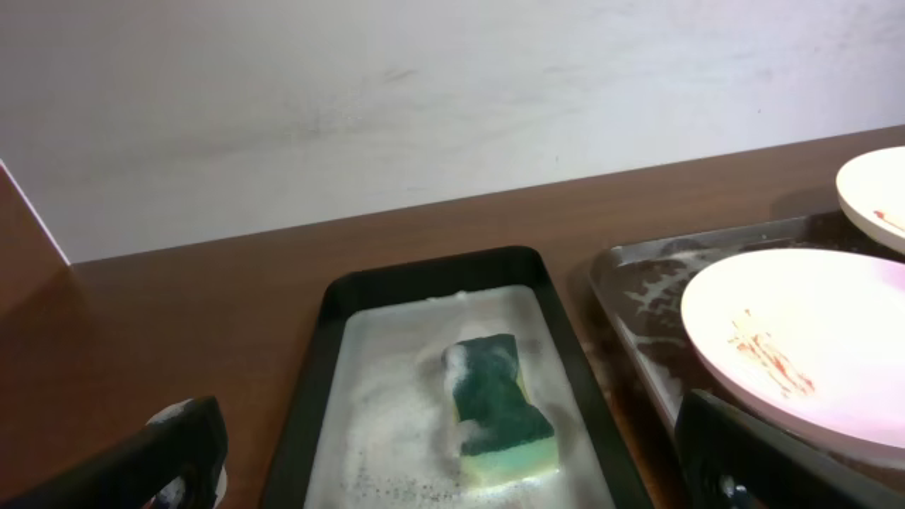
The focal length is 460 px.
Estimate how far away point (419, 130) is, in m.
0.58
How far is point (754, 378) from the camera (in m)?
0.29
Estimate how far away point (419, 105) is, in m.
0.56
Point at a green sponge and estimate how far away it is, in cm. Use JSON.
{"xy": [506, 440], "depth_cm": 24.8}
